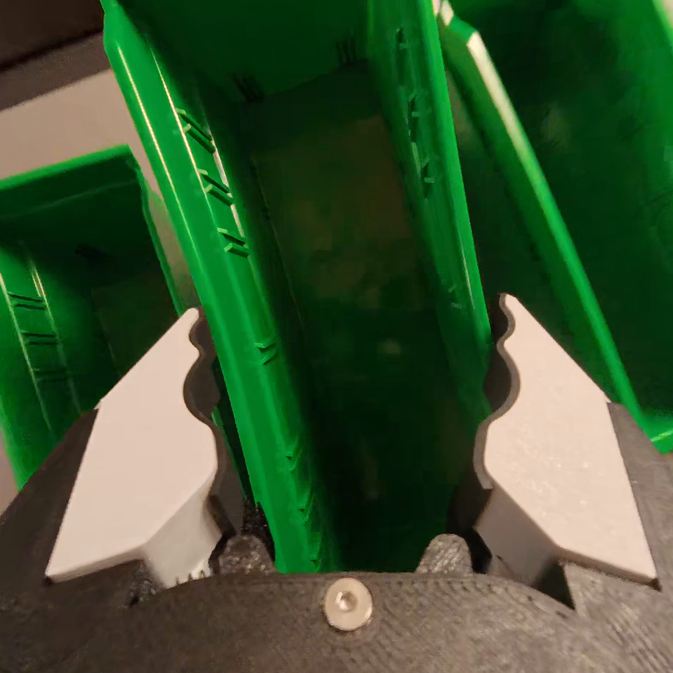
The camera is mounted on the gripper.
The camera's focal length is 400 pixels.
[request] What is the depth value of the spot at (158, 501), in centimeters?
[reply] About 6.7 cm from the camera.
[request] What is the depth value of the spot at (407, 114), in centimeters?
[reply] About 15.6 cm from the camera.
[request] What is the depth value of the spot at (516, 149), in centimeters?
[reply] About 19.1 cm from the camera.
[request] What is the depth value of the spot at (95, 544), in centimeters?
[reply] About 6.2 cm from the camera.
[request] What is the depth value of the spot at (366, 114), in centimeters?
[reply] About 20.6 cm from the camera.
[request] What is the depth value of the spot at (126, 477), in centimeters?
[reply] About 7.2 cm from the camera.
